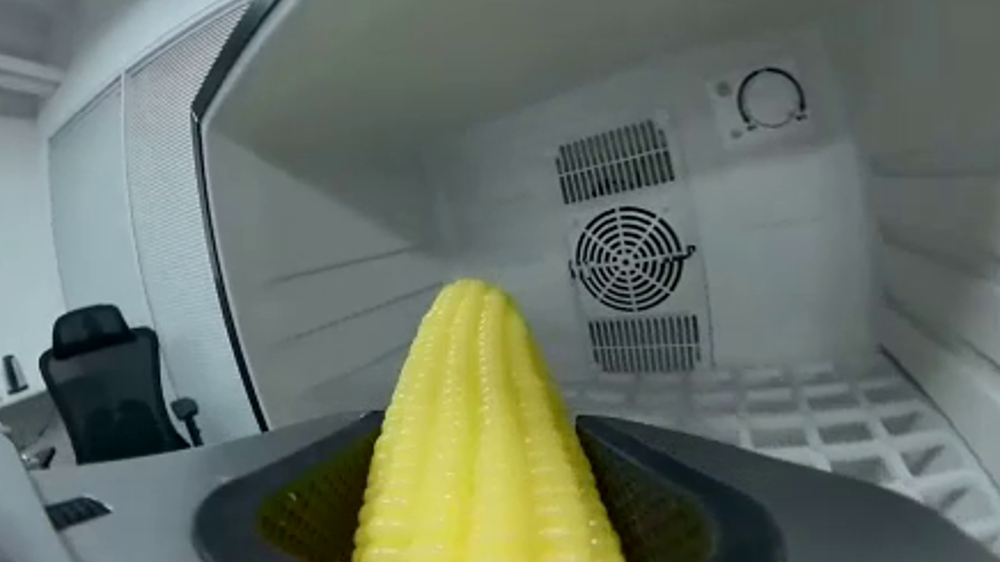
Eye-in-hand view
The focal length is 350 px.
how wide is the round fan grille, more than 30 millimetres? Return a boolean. true
